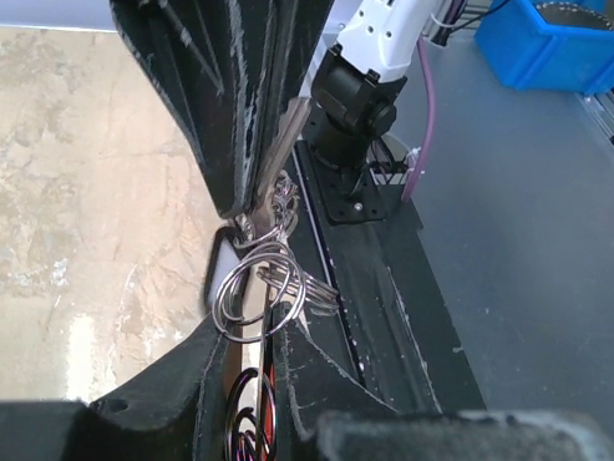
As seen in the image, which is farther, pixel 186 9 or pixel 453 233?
pixel 453 233

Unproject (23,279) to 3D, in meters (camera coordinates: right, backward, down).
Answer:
(-0.258, -0.427, 0.045)

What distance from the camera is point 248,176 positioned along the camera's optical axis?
0.469 ft

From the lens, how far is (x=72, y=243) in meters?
0.459

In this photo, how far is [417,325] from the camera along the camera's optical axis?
1.623 ft

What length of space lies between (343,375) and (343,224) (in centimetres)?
46.1

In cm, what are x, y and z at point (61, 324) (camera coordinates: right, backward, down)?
(-21.5, -41.4, 8.2)

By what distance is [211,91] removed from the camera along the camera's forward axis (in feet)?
0.464

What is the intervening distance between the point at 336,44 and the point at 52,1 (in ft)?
1.410

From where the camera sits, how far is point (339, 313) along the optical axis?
0.492 metres

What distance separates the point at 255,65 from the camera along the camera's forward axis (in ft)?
0.424

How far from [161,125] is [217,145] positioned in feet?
1.526

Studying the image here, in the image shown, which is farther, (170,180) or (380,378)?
(170,180)

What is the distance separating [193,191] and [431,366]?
30.6cm

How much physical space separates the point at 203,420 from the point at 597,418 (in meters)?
0.530

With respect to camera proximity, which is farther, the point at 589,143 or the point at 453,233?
the point at 589,143

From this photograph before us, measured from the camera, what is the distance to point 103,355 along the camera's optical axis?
408 millimetres

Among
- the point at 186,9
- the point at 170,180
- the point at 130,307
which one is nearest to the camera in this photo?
the point at 186,9

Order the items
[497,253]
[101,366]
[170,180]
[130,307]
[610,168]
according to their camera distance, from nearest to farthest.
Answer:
[101,366] → [130,307] → [170,180] → [497,253] → [610,168]

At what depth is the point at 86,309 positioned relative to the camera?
1.400ft

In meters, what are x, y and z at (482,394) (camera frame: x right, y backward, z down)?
(0.167, -0.469, 0.156)

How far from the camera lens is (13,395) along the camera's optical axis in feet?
1.224

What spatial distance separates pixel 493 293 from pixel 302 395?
20.09 inches
